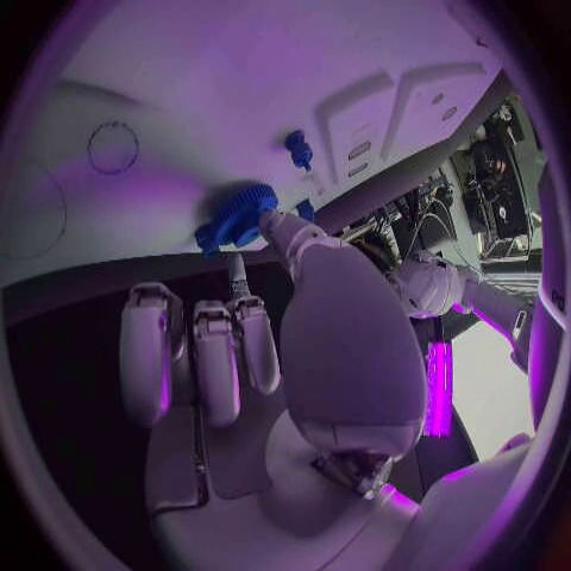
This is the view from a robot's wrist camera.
- more distant: pixel x=202, y=199 or pixel x=387, y=227: pixel x=387, y=227
- spatial distance pixel x=366, y=151 to pixel x=339, y=131: 2 inches
- pixel x=274, y=154 distance to camera: 4 inches
- depth gap pixel x=366, y=151 vs pixel x=251, y=163: 1 inch
